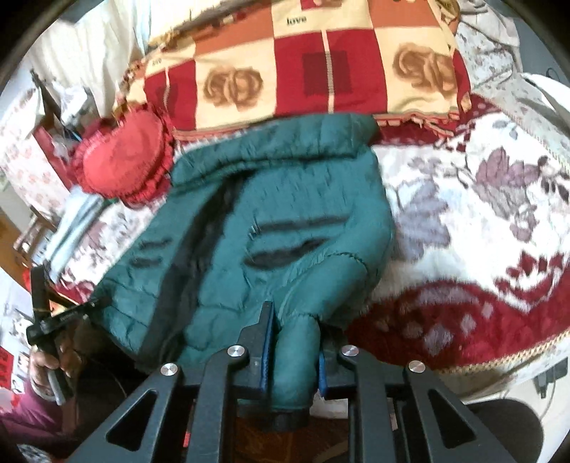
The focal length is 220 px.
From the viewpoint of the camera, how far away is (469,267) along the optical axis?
0.554ft

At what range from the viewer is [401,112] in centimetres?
37.4

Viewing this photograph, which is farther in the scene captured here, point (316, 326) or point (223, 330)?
point (223, 330)

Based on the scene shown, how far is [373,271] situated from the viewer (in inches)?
5.22

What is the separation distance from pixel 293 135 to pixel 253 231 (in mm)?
202

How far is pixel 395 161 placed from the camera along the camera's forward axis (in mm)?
309

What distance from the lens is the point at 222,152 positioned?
0.361 metres

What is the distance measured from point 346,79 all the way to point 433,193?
1.217 ft

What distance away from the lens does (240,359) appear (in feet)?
0.237

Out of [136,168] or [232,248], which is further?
[136,168]

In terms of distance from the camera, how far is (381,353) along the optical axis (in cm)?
16.6

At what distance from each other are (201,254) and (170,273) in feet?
0.158

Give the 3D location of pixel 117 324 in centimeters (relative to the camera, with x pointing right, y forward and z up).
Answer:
(-24.2, 23.4, -10.2)

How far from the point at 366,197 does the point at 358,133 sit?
0.552 ft

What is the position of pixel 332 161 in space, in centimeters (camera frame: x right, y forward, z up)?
(6.6, 29.4, 13.1)

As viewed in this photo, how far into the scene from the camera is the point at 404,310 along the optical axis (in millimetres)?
176

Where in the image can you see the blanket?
(481, 214)

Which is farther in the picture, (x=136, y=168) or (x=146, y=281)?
(x=136, y=168)
